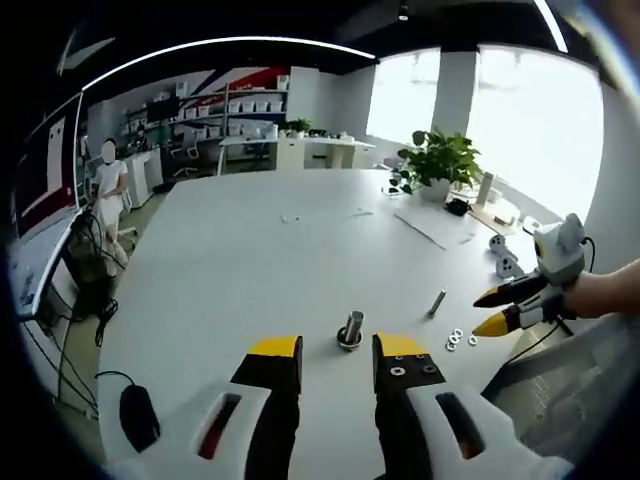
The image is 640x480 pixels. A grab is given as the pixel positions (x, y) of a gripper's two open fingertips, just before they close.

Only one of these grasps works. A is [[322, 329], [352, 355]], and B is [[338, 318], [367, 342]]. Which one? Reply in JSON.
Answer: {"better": "B", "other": "misses"}

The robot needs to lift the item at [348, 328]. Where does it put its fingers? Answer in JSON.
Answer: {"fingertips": [[338, 314], [366, 347]]}

